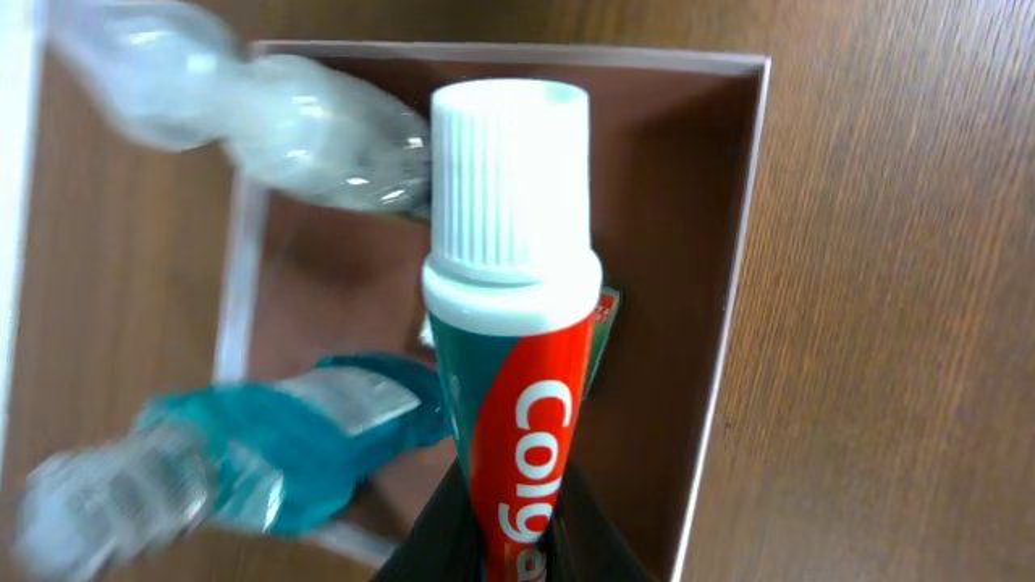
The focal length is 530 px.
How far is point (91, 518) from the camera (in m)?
0.125
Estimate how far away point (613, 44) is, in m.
0.255
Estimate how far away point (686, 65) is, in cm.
16.2
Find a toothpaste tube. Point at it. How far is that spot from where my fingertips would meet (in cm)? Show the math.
Where the fingertips would meet: at (513, 478), depth ≈ 9.5 cm
Toothpaste tube: at (511, 265), depth ≈ 5.6 cm
Forward = object depth − fingertip depth = 5.6 − 9.5 = -3.9 cm
Right of the fingertips ≈ 0.0 cm
Down from the fingertips ≈ -3.7 cm
Total distance = √(forward² + right² + down²) = √((-3.9)² + 0.0² + (-3.7)²) = 5.4 cm
